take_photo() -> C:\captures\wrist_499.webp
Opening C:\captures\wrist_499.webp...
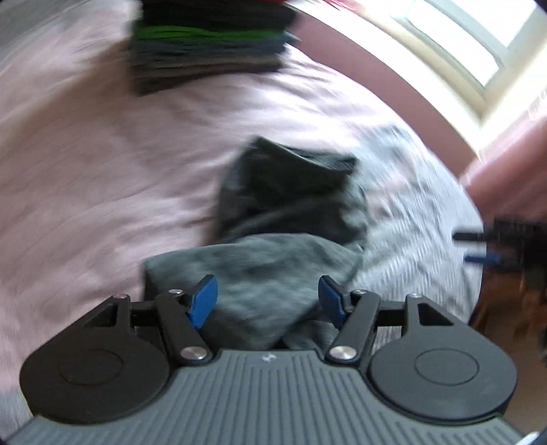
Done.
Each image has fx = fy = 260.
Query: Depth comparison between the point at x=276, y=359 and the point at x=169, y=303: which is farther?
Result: The point at x=169, y=303
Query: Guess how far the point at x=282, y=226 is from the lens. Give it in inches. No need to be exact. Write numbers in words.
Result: Ten inches
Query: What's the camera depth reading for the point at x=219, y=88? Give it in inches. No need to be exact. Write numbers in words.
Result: Fifteen inches
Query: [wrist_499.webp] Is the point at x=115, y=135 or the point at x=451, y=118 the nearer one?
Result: The point at x=115, y=135
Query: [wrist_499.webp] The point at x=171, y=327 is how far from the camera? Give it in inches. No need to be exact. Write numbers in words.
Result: Three inches
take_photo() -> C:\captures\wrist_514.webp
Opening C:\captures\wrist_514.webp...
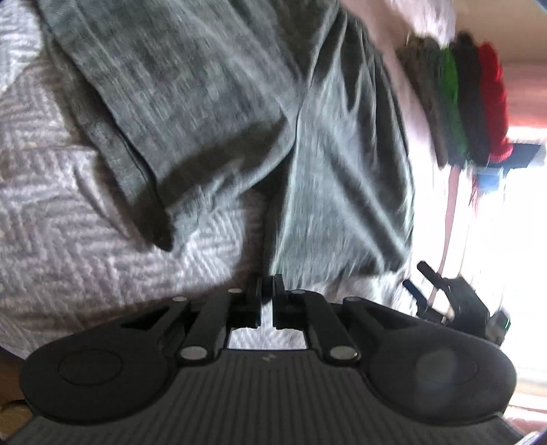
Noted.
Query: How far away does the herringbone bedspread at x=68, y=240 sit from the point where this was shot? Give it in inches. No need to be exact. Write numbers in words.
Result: Three inches
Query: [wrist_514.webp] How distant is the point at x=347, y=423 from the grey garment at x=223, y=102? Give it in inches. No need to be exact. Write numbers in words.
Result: Six inches
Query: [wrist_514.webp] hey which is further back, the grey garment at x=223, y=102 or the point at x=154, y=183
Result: The grey garment at x=223, y=102
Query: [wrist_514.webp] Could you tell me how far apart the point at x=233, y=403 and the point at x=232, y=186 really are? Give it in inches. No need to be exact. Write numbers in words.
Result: Five inches
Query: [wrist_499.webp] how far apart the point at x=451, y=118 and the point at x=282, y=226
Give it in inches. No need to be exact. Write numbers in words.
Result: Forty-five inches
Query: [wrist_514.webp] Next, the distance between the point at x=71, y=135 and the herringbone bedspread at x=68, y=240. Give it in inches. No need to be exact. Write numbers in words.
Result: Two inches
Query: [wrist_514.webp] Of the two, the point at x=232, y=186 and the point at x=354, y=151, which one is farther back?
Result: The point at x=354, y=151
